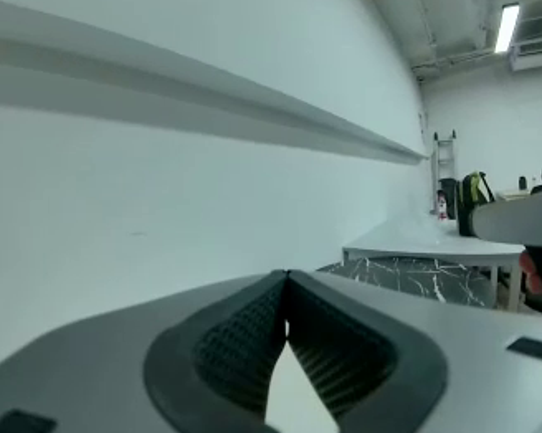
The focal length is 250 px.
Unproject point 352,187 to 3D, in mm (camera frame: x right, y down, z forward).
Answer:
(536, -177, 1588)

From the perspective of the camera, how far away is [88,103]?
1.571 feet

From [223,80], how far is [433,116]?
14.890 ft

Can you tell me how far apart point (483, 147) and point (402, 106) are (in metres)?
2.454

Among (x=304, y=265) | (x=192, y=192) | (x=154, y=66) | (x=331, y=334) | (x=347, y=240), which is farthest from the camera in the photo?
(x=347, y=240)

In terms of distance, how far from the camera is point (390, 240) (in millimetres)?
1519

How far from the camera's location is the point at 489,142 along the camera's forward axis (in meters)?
3.271

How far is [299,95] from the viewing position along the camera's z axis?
851mm

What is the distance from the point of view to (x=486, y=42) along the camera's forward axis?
243.7 cm

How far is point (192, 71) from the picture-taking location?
23.04 inches

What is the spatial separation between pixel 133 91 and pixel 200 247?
1.601ft

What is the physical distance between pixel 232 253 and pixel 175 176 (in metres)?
0.330

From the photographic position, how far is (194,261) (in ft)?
2.483

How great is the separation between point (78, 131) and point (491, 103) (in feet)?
17.152

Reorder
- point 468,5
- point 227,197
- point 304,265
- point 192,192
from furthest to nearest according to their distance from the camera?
point 468,5 > point 304,265 > point 227,197 > point 192,192

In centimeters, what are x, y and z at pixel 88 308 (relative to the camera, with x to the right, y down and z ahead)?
(-43.0, 24.1, 53.9)

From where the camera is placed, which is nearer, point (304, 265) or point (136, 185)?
point (136, 185)

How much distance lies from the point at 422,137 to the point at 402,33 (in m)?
1.591

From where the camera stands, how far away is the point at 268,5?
0.685 m

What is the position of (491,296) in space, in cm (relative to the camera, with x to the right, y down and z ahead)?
(76.9, 33.5, 73.2)

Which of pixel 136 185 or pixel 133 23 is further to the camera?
pixel 136 185

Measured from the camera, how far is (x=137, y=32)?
1.309 ft

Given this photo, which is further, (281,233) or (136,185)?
(281,233)
